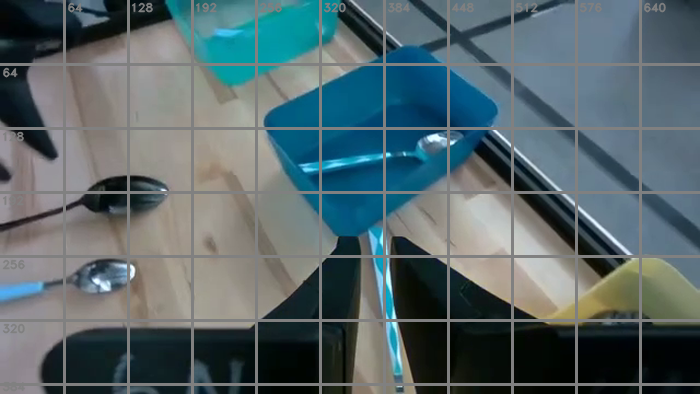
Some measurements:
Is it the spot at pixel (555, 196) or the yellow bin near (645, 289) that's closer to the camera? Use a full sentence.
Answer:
In the comparison between the spot at pixel (555, 196) and the yellow bin near (645, 289), the closer to the camera is the yellow bin near (645, 289).
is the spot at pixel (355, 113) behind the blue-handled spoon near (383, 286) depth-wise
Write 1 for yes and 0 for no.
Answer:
1
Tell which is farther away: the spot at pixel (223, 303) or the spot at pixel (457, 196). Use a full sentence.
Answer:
Comparing how far the spot at pixel (223, 303) and the spot at pixel (457, 196) are from the camera, the farther is the spot at pixel (457, 196).
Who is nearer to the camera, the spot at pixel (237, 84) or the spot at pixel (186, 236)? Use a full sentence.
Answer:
Between the spot at pixel (186, 236) and the spot at pixel (237, 84), the nearer to the camera turns out to be the spot at pixel (186, 236).
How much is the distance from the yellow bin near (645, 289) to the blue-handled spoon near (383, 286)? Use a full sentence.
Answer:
The distance separating the yellow bin near (645, 289) and the blue-handled spoon near (383, 286) is roughly 18.4 cm.
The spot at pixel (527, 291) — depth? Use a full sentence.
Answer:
The camera depth at the spot at pixel (527, 291) is 29.4 cm.
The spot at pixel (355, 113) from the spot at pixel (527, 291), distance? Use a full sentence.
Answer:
The estimated distance from the spot at pixel (527, 291) to the spot at pixel (355, 113) is 23.6 cm.
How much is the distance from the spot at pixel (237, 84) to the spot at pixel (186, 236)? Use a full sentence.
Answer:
The spot at pixel (237, 84) and the spot at pixel (186, 236) are 20.2 cm apart.
